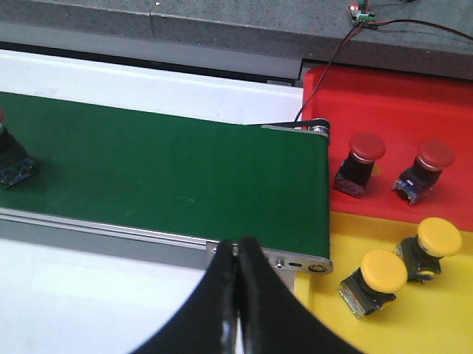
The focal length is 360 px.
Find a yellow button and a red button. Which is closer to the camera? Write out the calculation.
Yellow button: at (383, 269), depth ≈ 30.1 cm
Red button: at (366, 145), depth ≈ 38.7 cm
Compare the depths: 30.1 < 38.7
Answer: yellow button
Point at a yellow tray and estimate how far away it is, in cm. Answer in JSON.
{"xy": [429, 318], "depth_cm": 34.9}
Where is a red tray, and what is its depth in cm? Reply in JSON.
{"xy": [408, 110], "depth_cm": 53.6}
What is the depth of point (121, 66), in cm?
58.7
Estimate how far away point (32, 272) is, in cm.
37.3
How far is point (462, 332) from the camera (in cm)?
34.2
